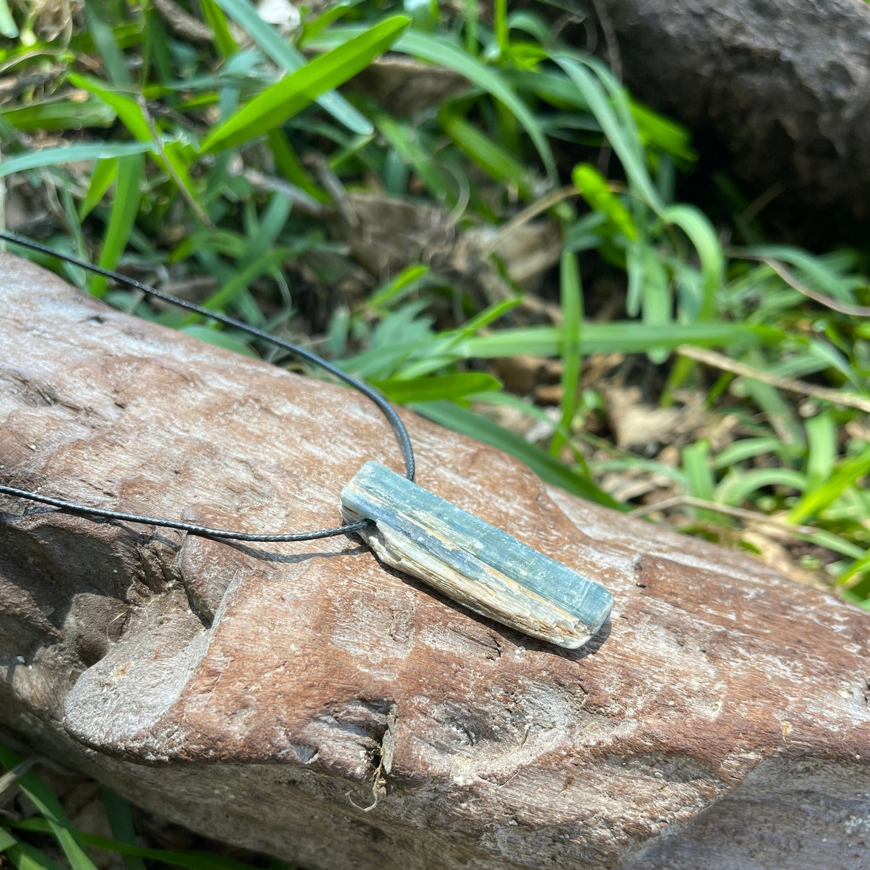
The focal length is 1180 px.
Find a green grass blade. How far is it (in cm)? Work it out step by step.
Pixel: (615, 338)
Endpoints: (456, 349), (779, 333)
Size in pixels = √((779 - 456)² + (349 - 333)²) = 323 px
Actual size ≈ 7.6 cm
Depth = focal length · actual size / size in pixels = 1180 · 7.6 / 323 = 27.8 cm
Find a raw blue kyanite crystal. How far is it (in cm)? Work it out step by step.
Pixel: (474, 559)
Endpoints: (346, 488), (596, 629)
Size in pixels = √((596 - 346)² + (629 - 488)²) = 287 px
Actual size ≈ 4.8 cm
Depth = focal length · actual size / size in pixels = 1180 · 4.8 / 287 = 19.7 cm
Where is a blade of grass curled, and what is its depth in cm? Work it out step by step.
Pixel: (304, 84)
Endpoints: (203, 150), (409, 18)
Size in pixels = √((409 - 203)² + (150 - 18)²) = 245 px
Actual size ≈ 5.1 cm
Depth = focal length · actual size / size in pixels = 1180 · 5.1 / 245 = 24.6 cm
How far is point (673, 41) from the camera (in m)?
0.301
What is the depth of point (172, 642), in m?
0.191
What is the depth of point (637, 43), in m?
0.307
